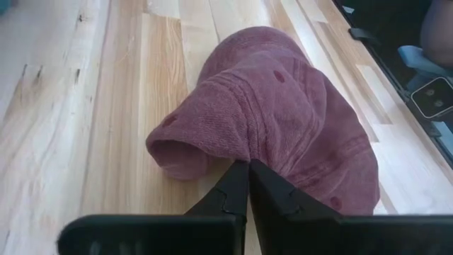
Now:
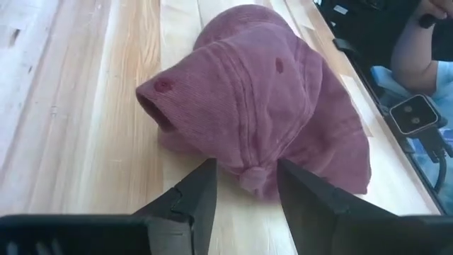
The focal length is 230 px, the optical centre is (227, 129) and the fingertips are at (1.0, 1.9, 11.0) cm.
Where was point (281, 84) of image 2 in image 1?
[288, 93]
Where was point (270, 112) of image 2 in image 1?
[278, 120]
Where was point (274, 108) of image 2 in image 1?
[281, 115]
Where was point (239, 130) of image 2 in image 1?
[249, 137]
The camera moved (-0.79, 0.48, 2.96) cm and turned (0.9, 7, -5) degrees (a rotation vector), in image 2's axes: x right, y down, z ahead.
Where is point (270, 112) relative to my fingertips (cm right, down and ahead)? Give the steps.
In image 1: (278, 120)
Lens distortion: small
Without the rotation = (278, 120) rotated by (-0.9, -7, 5) degrees = (250, 127)
Disparity in x = 250 - 270 = -20 px
Pixels from centre = 250 - 227 = 23 px
Depth = (focal length * move right - pixels from centre * move ahead) / disparity = (230 * (-0.79) - 23 * 2.96) / (-20) = (-181.7 - 68.08) / (-20) = -249.78 / (-20) = 12.5 cm
Right of the camera = (x - centre x) * depth / focal length = (270 - 227) * 12.5 / 230 = 2.3 cm
Down from the camera = (y - centre y) * depth / focal length = (112 - 129) * 12.5 / 230 = -0.9 cm
Offset = (right, down, depth) - fingertips = (2.3, -0.9, 12.5) - (1.0, 1.9, 11.0) = (1.3, -2.8, 1.5) cm
Is that point where the fingertips would close? no
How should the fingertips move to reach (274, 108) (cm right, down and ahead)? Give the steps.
In image 1: (281, 115)
Lens distortion: small
Without the rotation = (281, 115) rotated by (-0.9, -7, 5) degrees = (253, 122)
Disparity in x = 253 - 274 = -21 px
Pixels from centre = 253 - 227 = 26 px
Depth = (focal length * move right - pixels from centre * move ahead) / disparity = (230 * (-0.79) - 26 * 2.96) / (-21) = (-181.7 - 76.96) / (-21) = -258.66 / (-21) = 12.3 cm
Right of the camera = (x - centre x) * depth / focal length = (274 - 227) * 12.3 / 230 = 2.5 cm
Down from the camera = (y - centre y) * depth / focal length = (108 - 129) * 12.3 / 230 = -1.1 cm
Offset = (right, down, depth) - fingertips = (2.5, -1.1, 12.3) - (1.0, 1.9, 11.0) = (1.5, -3.0, 1.3) cm
Is that point where the fingertips would close? no
